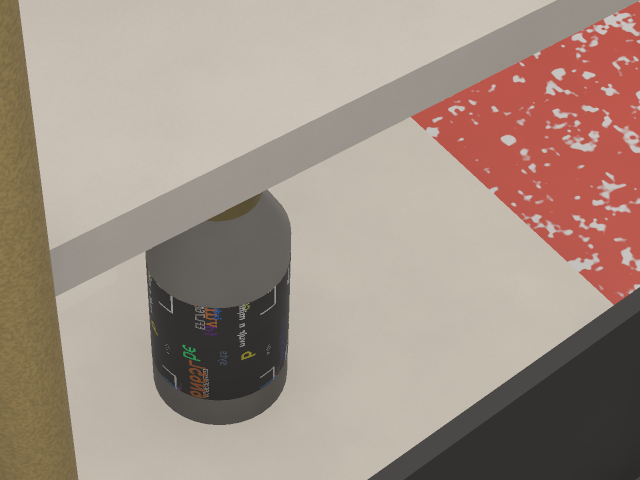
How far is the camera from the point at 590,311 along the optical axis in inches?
26.56

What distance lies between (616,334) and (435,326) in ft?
0.45

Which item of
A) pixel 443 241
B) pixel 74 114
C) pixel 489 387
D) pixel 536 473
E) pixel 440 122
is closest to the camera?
pixel 74 114

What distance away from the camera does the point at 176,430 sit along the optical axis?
63.1cm

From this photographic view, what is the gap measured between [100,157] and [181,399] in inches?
9.34

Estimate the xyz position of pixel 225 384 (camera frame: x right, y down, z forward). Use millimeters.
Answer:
(-33, 51, 615)

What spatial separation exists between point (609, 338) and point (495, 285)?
0.15 m

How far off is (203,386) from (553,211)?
19.0cm

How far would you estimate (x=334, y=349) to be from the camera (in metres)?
0.66

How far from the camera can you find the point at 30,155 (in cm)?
34.7

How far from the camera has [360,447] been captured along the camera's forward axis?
0.63m

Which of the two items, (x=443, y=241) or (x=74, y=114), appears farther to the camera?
(x=443, y=241)

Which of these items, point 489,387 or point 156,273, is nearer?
point 156,273

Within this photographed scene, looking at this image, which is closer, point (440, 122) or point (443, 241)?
point (443, 241)

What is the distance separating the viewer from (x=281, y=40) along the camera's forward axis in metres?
0.43

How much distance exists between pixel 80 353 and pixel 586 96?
0.868 feet

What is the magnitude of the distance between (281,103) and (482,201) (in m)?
0.30

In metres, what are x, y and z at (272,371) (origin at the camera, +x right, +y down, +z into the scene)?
(-0.017, 0.047, 0.625)

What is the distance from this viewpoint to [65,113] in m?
0.41

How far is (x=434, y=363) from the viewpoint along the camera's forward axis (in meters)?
0.66

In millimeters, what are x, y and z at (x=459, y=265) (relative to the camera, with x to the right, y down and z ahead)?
(55, 10, 688)

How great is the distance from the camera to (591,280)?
0.71 metres

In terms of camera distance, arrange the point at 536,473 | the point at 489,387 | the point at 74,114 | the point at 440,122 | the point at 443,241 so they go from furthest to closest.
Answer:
1. the point at 440,122
2. the point at 443,241
3. the point at 489,387
4. the point at 536,473
5. the point at 74,114
